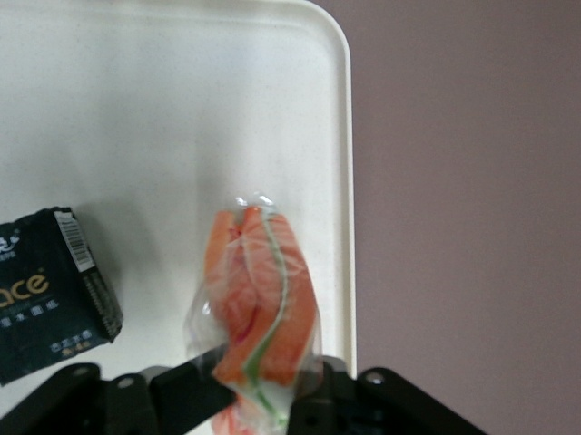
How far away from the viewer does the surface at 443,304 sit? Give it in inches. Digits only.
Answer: 9.7
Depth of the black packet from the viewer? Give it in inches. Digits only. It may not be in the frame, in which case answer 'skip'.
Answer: 6.1
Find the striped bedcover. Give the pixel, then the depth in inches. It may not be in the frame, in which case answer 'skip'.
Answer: skip
